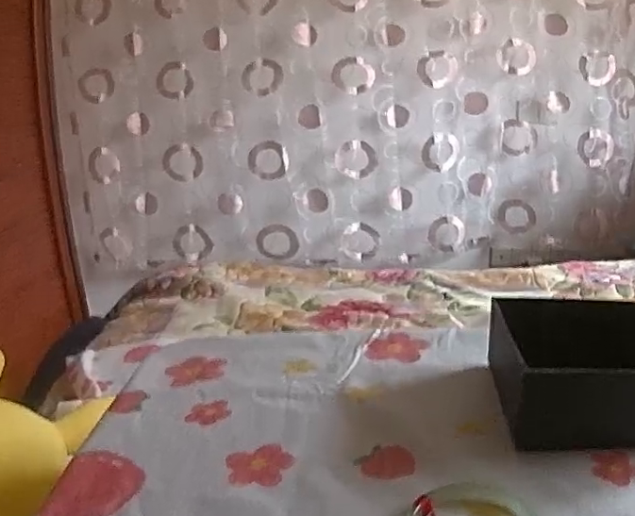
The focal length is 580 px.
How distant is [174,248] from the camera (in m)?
2.275

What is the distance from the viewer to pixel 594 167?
6.931ft

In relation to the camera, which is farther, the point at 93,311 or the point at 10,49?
the point at 93,311

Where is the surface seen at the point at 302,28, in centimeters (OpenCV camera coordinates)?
(-7.4, -86.2, 204.7)

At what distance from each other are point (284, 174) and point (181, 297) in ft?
3.100

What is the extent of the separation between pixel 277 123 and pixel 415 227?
66.4cm

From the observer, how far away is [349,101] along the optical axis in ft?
6.953

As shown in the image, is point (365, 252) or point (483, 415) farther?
point (365, 252)

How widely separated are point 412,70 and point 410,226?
612 mm

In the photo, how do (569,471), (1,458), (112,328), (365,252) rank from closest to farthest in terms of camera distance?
(569,471), (1,458), (112,328), (365,252)

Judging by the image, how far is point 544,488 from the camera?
29.3 cm

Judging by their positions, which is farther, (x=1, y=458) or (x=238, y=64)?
(x=238, y=64)

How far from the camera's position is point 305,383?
44.0 cm

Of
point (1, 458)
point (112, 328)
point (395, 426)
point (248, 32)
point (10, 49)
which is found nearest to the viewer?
point (395, 426)

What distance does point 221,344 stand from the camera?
0.525 metres

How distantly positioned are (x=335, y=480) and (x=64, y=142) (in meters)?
2.187

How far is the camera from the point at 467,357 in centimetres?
46.1

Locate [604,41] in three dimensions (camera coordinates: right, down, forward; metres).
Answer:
(1.060, -0.922, 1.983)

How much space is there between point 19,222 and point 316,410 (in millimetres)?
953

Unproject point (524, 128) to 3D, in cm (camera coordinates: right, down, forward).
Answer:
(76.6, -53.0, 211.4)

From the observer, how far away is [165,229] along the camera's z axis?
2.252m

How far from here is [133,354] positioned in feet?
3.517

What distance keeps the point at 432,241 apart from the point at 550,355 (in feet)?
6.091
